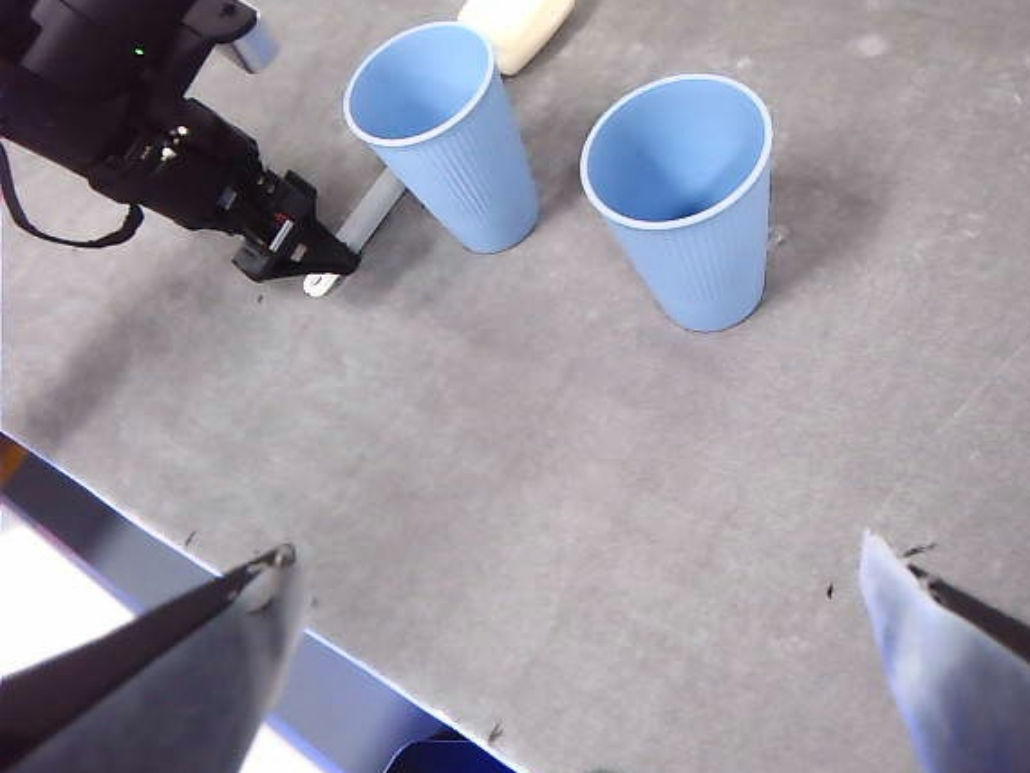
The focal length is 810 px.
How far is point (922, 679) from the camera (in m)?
0.097
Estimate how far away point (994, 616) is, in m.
0.088
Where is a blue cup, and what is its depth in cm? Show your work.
Position in the image: (676, 161)
Edge pixels: (673, 318), (678, 76)
Span in the image = √((678 - 673)² + (318 - 76)²) = 242 px
Real span ≈ 11.6 cm
Depth = focal length × real span / span in the image = 810 × 11.6 / 242 = 38.8 cm
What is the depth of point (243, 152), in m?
0.440
